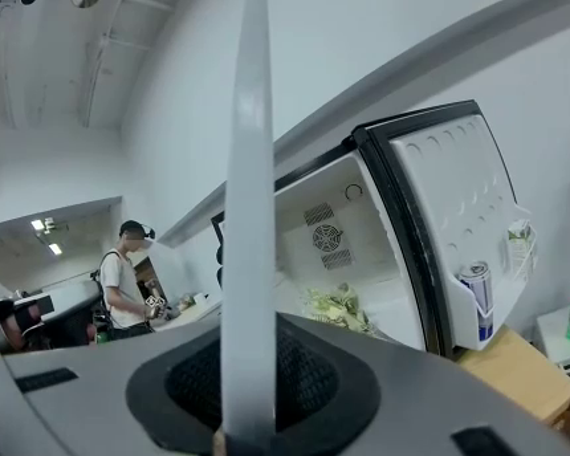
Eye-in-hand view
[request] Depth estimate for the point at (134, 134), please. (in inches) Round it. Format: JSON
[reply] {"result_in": 64}
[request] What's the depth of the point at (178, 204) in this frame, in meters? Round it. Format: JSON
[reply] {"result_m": 1.44}
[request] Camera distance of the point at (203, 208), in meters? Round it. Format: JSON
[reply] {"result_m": 1.41}
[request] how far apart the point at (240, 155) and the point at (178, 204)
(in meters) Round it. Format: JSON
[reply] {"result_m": 1.60}
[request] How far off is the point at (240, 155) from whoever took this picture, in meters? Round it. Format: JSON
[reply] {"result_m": 0.08}
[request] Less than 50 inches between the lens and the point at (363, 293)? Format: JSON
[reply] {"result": true}
